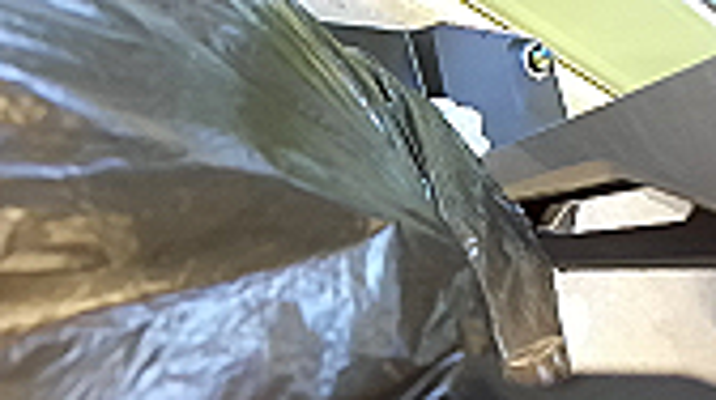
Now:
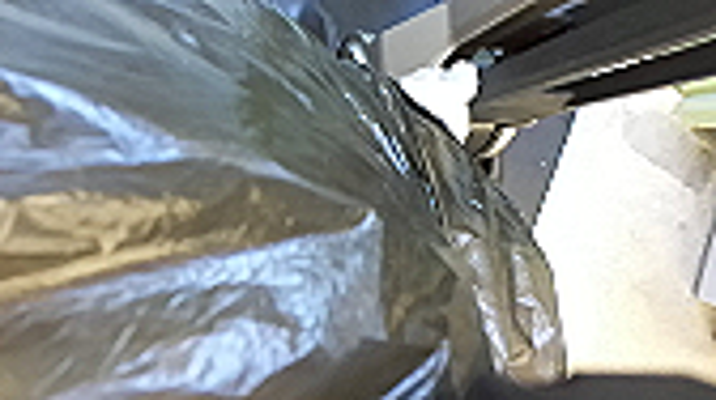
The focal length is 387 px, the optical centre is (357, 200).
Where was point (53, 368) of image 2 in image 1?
out of view
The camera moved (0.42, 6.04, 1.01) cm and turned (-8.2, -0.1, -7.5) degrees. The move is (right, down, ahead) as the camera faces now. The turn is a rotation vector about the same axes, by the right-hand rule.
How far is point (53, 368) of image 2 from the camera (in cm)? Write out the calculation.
Same point in image 1: out of view, so can't triangulate
Depth ~ 7.8 cm
